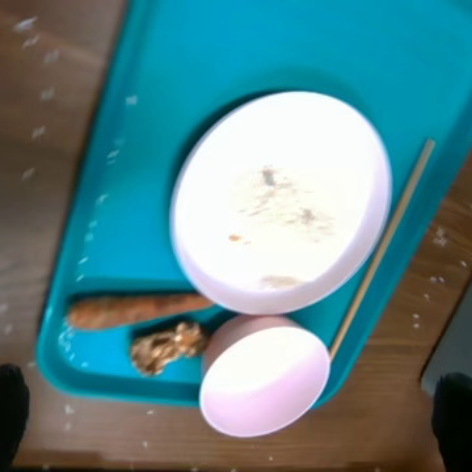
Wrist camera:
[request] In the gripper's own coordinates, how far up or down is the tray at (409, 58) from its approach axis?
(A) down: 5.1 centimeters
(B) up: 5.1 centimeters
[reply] (B)
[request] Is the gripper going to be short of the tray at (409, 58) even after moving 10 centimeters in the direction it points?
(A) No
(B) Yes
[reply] (B)
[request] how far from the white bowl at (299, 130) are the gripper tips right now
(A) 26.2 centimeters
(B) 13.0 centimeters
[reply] (A)
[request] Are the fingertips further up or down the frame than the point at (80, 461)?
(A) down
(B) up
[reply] (B)
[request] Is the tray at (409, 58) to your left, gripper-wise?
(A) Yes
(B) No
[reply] (B)
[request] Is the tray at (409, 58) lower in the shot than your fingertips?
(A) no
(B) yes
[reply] (A)
